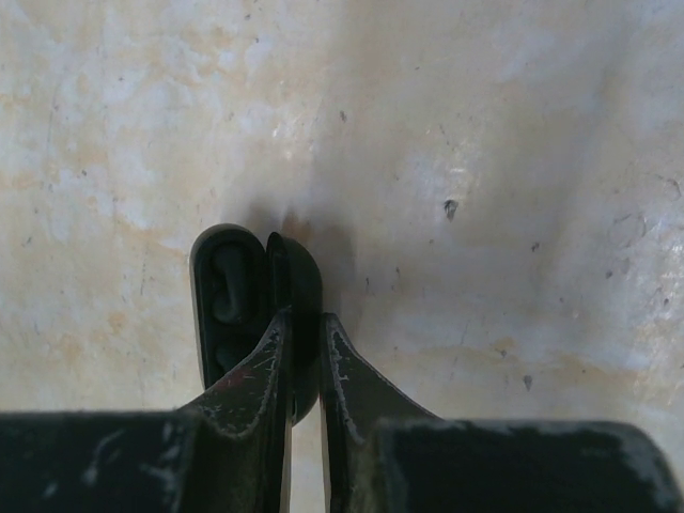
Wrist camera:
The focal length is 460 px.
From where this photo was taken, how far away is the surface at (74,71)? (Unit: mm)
194 mm
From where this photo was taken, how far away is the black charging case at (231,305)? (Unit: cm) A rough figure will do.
14 cm
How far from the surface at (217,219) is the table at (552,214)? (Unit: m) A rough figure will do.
0.12 m
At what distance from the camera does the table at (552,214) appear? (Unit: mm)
127 mm
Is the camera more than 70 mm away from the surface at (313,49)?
yes
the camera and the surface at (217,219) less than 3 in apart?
no
